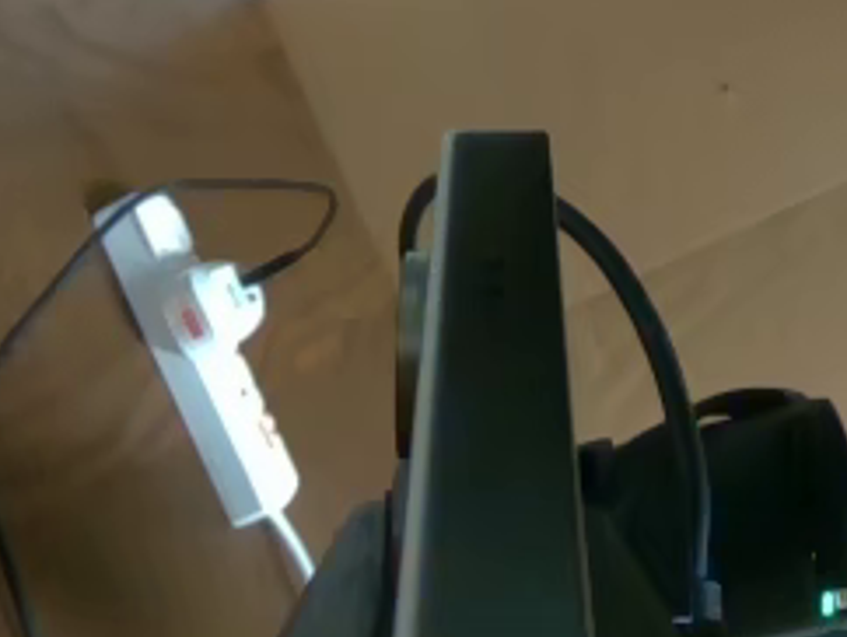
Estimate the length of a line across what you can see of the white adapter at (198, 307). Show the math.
Real size ≈ 20.4 cm
Endpoints: (147, 198), (290, 502)
Size in pixels = √((290 - 147)² + (502 - 198)²) = 336 px
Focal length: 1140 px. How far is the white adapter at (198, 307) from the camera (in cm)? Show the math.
Depth = focal length × real size / size in pixels = 1140 × 20.4 / 336 = 69.2 cm
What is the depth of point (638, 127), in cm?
101.4
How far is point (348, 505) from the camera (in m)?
0.814
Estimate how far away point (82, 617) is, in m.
0.520
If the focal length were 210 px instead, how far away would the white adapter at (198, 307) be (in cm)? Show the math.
Depth = focal length × real size / size in pixels = 210 × 20.4 / 336 = 12.8 cm
